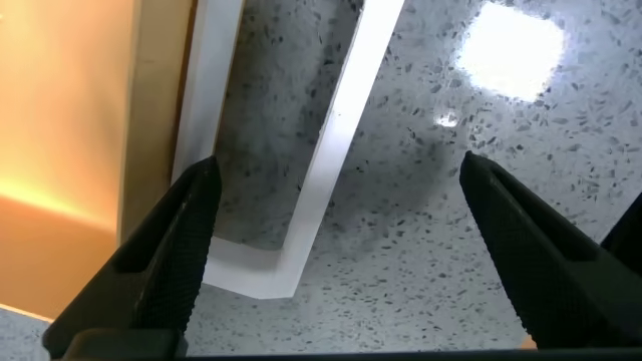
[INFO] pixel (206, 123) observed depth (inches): 5.1
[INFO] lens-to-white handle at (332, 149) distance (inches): 5.1
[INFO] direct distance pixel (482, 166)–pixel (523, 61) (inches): 2.2
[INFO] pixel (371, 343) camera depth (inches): 7.5
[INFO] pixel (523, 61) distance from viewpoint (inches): 5.0
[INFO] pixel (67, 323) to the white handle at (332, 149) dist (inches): 3.7
